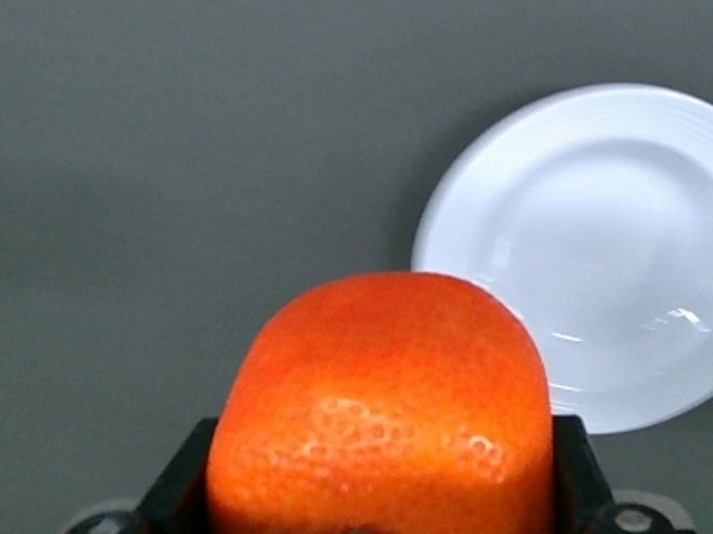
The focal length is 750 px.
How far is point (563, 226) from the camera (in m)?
0.444
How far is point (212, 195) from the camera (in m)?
0.432
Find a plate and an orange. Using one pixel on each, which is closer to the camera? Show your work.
Plate: at (623, 214), depth ≈ 44.4 cm
Orange: at (380, 465), depth ≈ 12.4 cm
Comparison: 12.4 < 44.4
Closer to the camera: orange
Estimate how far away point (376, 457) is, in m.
0.124
